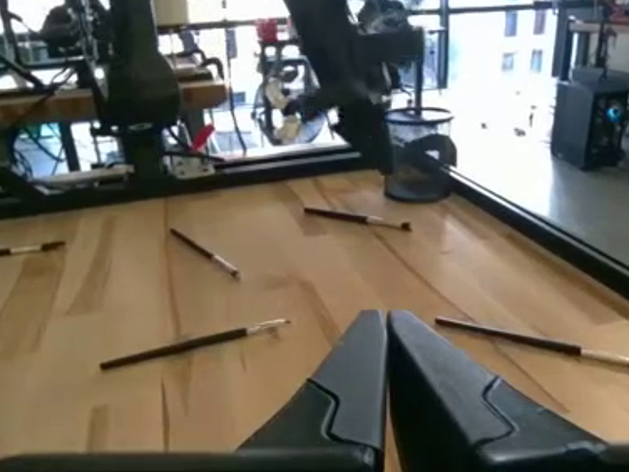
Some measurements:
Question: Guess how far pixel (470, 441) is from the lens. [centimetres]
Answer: Roughly 5.9 centimetres.

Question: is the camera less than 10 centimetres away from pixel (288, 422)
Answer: yep

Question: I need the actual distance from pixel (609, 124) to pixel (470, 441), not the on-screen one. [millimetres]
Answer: Best guess: 3647 millimetres.

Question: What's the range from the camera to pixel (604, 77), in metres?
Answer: Approximately 3.232 metres.

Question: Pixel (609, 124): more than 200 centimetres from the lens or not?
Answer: yep

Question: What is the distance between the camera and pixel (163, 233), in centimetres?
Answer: Close to 60.7 centimetres.

